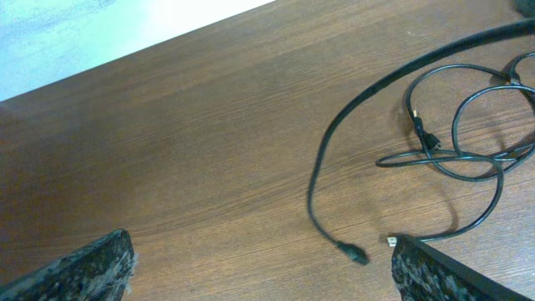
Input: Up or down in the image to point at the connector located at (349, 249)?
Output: Direction: down.
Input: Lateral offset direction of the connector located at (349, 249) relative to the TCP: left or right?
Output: I'd say right.
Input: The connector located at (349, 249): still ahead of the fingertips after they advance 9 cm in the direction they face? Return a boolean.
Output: true
